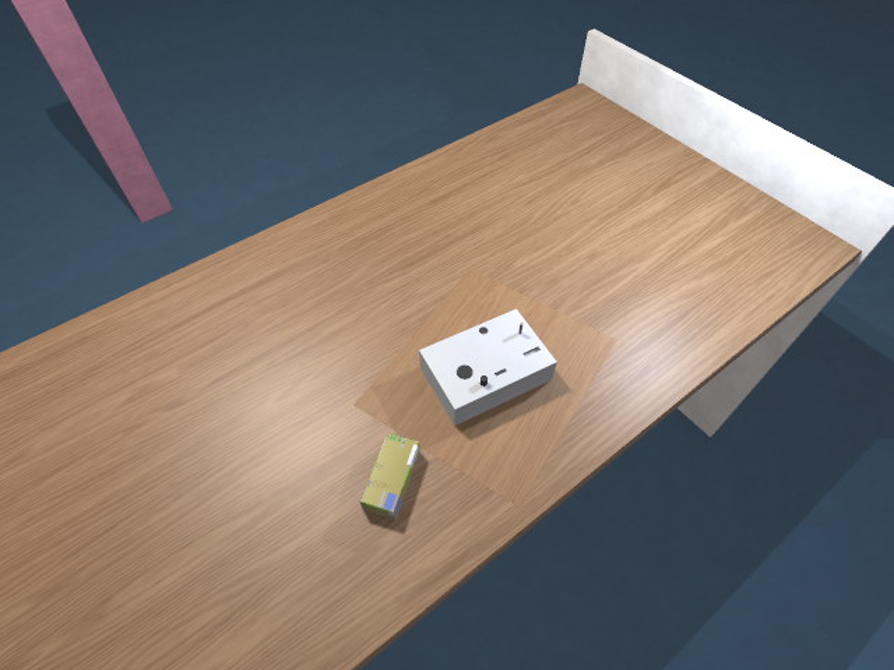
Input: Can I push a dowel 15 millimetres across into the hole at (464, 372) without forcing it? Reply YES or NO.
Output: YES
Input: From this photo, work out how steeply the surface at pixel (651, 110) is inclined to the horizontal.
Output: 90 degrees
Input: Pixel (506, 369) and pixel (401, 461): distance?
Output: 200 millimetres
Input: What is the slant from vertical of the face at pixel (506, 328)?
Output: 90 degrees
